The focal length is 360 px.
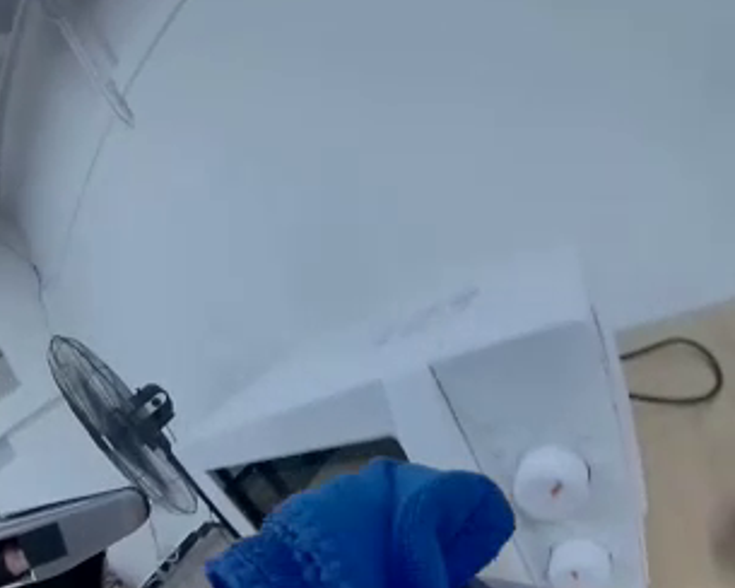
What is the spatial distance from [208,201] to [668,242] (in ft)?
4.322

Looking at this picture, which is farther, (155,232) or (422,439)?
(155,232)

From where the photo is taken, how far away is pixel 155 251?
1456 mm

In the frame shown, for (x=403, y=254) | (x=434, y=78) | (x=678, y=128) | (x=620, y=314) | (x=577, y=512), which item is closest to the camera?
(x=577, y=512)

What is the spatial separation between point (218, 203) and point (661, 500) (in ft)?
4.453

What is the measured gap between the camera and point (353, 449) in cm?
23.9

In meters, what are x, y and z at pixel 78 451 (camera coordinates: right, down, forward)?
(-1.893, 0.868, 1.898)

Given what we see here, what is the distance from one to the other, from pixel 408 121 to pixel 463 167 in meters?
0.169

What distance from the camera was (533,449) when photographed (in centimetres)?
16.1

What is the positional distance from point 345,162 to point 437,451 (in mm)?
899

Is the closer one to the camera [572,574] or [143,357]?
[572,574]

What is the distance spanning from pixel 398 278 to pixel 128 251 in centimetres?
126.2

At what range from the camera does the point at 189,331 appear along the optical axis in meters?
1.481

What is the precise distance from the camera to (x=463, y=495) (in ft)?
0.271

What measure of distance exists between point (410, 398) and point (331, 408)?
64mm

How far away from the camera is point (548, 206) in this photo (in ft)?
2.474

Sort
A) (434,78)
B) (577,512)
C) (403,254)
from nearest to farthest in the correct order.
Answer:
(577,512) → (434,78) → (403,254)

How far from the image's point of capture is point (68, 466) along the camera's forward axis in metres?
1.827

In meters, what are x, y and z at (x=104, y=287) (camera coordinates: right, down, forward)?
(-1.312, -0.098, 1.704)

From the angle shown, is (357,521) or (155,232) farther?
(155,232)

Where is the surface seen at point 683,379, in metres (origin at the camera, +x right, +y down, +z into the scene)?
(0.438, 0.091, 0.397)

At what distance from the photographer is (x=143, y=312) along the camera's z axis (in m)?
1.597

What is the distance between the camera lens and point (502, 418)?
0.551 feet
